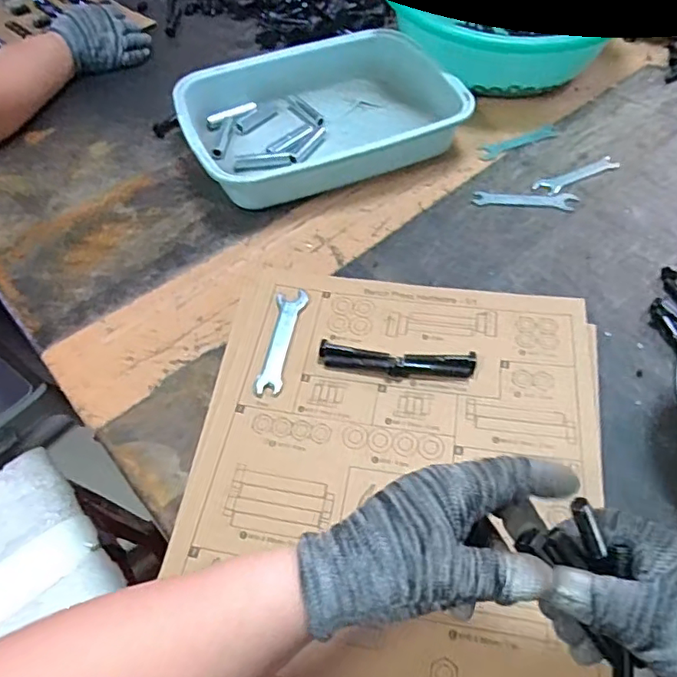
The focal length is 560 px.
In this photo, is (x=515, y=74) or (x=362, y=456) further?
(x=515, y=74)

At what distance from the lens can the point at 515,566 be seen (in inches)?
10.21

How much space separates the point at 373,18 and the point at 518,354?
0.68 m

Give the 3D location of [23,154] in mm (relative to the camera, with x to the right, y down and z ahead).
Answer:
(-411, -240, 732)

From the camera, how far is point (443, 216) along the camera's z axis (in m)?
0.62

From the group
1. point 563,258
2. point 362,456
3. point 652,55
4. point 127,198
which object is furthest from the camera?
point 652,55

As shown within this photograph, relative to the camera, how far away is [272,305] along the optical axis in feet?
1.73

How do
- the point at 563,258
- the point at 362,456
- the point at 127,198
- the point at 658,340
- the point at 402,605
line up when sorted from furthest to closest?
the point at 127,198 → the point at 563,258 → the point at 658,340 → the point at 362,456 → the point at 402,605

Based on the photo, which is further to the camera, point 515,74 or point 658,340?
point 515,74

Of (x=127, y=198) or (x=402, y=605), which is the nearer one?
(x=402, y=605)

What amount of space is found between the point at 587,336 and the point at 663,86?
503 mm

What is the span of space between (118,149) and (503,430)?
0.59m

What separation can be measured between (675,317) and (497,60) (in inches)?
16.12

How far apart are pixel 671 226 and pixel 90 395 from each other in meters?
0.62

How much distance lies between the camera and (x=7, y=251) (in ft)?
2.01

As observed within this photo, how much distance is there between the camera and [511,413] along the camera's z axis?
451 mm

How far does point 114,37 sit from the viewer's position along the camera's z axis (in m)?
0.83

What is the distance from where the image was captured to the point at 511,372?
47.2 cm

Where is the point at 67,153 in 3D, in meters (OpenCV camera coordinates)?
(-0.350, -0.238, 0.724)

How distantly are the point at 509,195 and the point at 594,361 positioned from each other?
0.24 metres

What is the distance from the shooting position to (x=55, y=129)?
2.485 ft

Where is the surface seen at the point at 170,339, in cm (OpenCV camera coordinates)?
(-15.8, 0.1, 53.0)

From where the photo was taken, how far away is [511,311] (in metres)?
0.51
